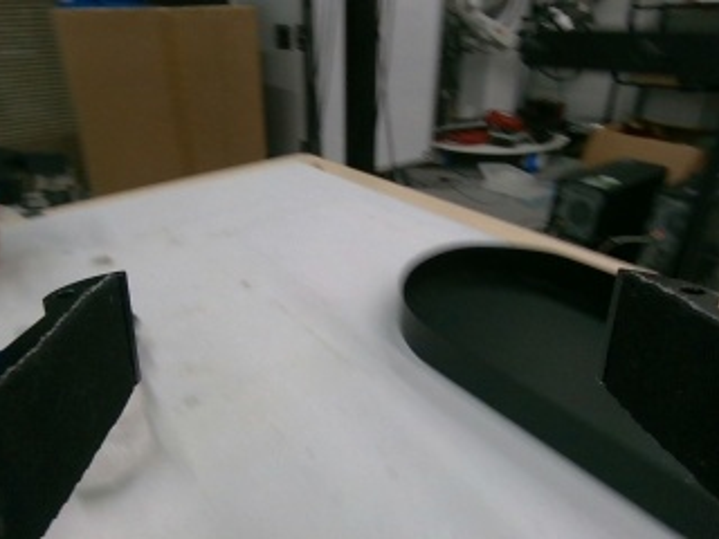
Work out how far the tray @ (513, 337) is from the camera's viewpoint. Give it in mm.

351 mm.

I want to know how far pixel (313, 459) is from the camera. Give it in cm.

25.3 cm.

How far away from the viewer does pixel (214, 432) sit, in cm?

26.8 cm.

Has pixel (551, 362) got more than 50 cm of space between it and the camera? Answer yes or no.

No.

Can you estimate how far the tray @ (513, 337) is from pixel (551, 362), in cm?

3.2 cm.

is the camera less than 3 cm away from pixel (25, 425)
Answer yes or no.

No.

